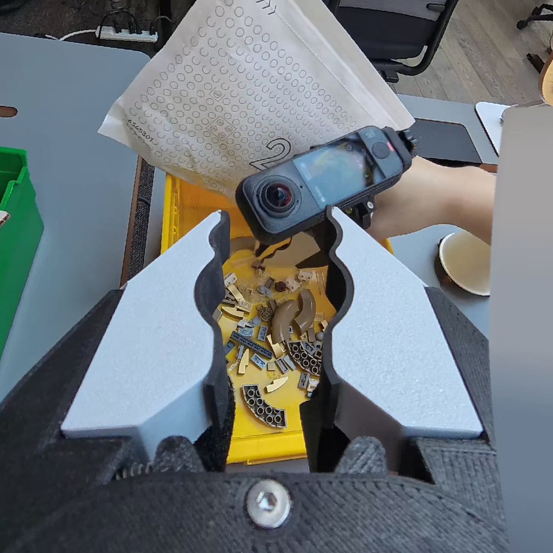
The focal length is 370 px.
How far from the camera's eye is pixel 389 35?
1.274 metres

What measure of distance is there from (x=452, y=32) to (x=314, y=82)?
2.890m

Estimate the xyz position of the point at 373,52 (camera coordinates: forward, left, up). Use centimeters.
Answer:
(131.1, -36.2, 83.9)

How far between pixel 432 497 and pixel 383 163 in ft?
0.704

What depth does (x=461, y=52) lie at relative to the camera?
2.326 metres

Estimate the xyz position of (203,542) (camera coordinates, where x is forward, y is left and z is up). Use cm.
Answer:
(5.0, 0.9, -3.3)

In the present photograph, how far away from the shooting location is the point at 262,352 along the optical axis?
1.252 feet

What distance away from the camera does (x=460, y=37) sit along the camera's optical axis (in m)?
2.418

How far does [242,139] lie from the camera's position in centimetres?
31.5

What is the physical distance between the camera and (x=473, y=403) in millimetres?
69

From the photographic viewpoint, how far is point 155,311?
0.088 meters

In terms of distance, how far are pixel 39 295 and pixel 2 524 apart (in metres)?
0.365

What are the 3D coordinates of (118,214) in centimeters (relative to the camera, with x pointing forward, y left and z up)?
(42.2, 18.1, 7.4)

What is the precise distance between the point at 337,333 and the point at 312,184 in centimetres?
15.6

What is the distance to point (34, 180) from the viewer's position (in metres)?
0.420

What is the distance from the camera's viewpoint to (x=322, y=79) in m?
0.292

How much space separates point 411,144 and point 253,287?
0.234 meters
